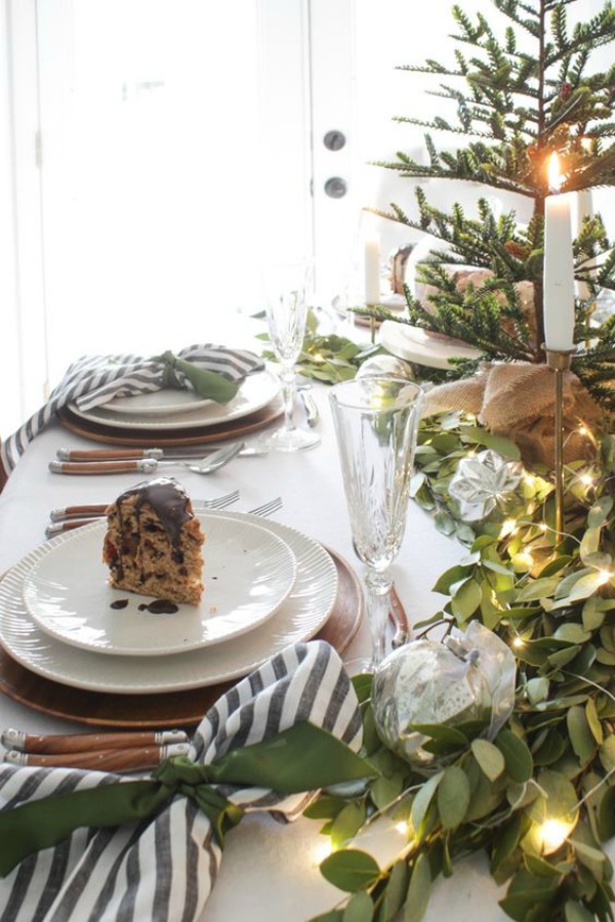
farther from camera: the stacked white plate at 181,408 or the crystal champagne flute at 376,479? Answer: The stacked white plate.
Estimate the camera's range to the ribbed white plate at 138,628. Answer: 1.43 m.
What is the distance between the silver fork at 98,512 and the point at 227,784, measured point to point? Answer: 0.50 m.
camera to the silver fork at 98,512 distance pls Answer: 1.67 m.
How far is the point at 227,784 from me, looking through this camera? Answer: 1.23 m.
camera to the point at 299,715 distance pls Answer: 1.23 m.
